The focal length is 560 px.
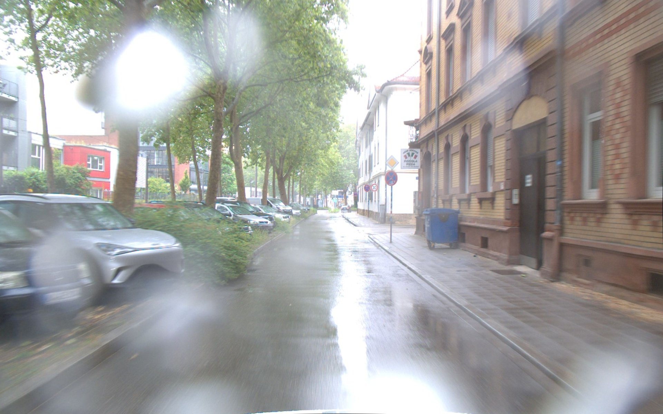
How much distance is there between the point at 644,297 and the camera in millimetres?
7995

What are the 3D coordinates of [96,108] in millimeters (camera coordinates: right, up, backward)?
(-17700, 6665, -40992)

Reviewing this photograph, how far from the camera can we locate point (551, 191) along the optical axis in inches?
520

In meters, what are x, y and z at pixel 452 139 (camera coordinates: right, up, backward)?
(4.20, 2.20, -20.20)

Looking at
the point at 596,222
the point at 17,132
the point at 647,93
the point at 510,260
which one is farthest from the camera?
the point at 17,132

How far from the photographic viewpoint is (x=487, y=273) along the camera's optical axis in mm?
12146

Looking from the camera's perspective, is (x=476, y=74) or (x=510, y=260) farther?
(x=476, y=74)

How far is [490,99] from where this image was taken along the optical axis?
15.3m

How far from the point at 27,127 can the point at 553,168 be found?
1901 inches

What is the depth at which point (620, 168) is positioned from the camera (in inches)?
343

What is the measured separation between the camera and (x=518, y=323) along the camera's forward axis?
23.0 feet

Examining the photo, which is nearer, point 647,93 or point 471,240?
point 647,93

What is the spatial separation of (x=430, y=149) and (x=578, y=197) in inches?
551

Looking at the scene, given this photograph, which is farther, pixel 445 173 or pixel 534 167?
pixel 445 173

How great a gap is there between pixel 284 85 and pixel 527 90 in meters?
16.2

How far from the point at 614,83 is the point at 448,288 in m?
4.23

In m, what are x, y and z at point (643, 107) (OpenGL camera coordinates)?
(4.55, 1.37, -8.28)

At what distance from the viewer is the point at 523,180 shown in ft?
44.0

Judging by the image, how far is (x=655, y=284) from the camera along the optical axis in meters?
7.94

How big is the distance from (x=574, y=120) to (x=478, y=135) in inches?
258

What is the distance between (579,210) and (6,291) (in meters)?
8.99

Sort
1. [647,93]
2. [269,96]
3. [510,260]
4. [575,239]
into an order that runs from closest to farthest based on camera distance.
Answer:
[647,93]
[575,239]
[510,260]
[269,96]

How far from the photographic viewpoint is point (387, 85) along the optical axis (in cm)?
4056
